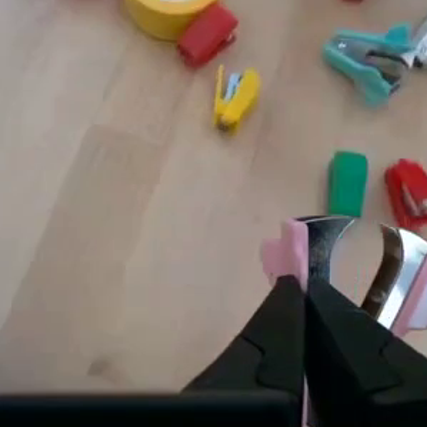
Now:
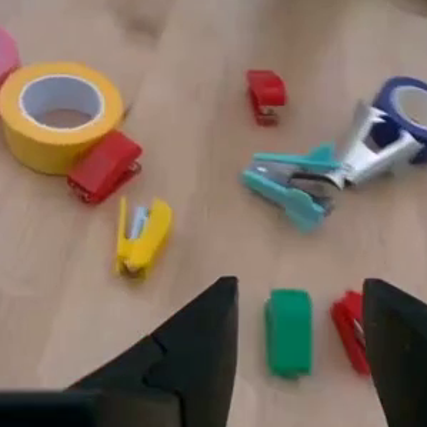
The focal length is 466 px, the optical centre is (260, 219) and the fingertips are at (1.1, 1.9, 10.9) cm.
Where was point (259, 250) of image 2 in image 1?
[330, 117]
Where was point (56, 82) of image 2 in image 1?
out of view
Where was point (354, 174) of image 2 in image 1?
[426, 56]
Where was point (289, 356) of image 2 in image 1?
[344, 205]
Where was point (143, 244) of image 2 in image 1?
[235, 105]
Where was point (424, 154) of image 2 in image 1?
out of view
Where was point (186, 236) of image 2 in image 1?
[270, 100]
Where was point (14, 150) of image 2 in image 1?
[134, 16]
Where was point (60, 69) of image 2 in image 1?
out of view
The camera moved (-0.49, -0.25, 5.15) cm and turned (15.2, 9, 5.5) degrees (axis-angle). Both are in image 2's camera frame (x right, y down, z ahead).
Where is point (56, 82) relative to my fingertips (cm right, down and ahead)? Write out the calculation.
In image 1: out of view, so can't triangulate
Estimated depth: about 25.1 cm
Right of the camera: about -11.1 cm
Down from the camera: about -7.5 cm
From the fingertips = (right, down, depth) - fingertips = (-11.1, -7.5, 25.1) - (1.1, 1.9, 10.9) = (-12.2, -9.4, 14.2) cm
Would closing now pinch that exact spot? no
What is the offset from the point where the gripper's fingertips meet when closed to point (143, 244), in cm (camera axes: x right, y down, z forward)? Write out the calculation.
In image 1: (235, 105)
Lens distortion: small
With the camera's turn undone = (235, 105) rotated by (-15.2, -9, -5.5) degrees = (157, 236)
Disparity in x = 157 - 143 = 14 px
Pixels from centre = 157 - 260 = -103 px
Depth = (focal length * move right - pixels from centre * move ahead) / disparity = (466 * (-0.49) - (-103) * 5.15) / 14 = (-228.34 - (-530.45)) / 14 = 302.11 / 14 = 21.6 cm
Right of the camera = (x - centre x) * depth / focal length = (143 - 260) * 21.6 / 466 = -5.4 cm
Down from the camera = (y - centre y) * depth / focal length = (244 - 219) * 21.6 / 466 = 1.2 cm
From the fingertips = (right, down, depth) - fingertips = (-5.4, 1.2, 21.6) - (1.1, 1.9, 10.9) = (-6.5, -0.7, 10.7) cm
Would closing now pinch that exact spot? no
